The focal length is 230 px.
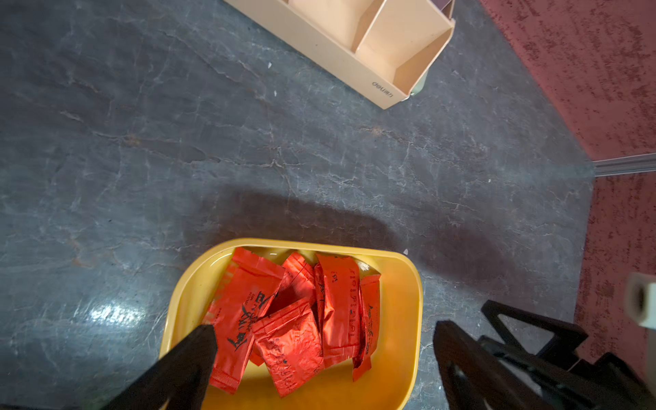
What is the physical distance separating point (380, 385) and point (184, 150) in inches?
12.32

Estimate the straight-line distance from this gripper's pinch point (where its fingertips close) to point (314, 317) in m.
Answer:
0.150

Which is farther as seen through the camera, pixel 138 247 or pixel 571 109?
pixel 571 109

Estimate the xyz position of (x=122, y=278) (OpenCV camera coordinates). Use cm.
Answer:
(-16.9, 5.9, 19.0)

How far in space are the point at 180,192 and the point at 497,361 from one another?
0.784 feet

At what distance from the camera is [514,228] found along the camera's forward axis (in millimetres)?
468

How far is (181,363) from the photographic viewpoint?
7.5cm

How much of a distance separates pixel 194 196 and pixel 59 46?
142mm

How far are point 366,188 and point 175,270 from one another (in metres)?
0.225

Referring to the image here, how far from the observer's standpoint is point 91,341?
0.180m

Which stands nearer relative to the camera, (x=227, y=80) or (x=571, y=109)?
(x=227, y=80)

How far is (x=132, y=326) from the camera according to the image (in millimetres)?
191

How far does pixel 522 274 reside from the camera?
476 millimetres

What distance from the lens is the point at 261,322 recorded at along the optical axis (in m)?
0.199

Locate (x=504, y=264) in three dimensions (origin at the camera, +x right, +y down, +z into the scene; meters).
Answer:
(0.349, 0.112, 0.448)

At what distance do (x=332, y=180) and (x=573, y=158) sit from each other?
73.3 cm

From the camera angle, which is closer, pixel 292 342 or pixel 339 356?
pixel 292 342

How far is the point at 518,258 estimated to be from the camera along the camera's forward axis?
1.546 feet

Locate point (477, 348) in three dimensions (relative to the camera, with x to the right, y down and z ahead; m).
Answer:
(0.050, 0.045, 0.076)

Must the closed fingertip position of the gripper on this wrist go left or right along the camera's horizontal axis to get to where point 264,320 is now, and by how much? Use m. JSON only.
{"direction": "left", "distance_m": 0.053}

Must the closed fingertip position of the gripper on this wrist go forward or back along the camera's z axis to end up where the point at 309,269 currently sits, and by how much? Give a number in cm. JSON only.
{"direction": "forward", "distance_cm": 14.9}

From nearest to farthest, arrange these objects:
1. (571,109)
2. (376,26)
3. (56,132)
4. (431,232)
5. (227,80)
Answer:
1. (56,132)
2. (227,80)
3. (376,26)
4. (431,232)
5. (571,109)

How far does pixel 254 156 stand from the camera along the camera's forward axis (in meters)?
0.241

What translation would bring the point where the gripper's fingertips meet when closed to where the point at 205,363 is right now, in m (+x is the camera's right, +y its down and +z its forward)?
(-0.047, 0.008, -0.007)

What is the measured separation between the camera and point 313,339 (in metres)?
0.213

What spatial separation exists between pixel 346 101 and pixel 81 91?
25.2cm

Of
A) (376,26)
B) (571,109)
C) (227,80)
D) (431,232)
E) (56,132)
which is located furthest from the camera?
(571,109)
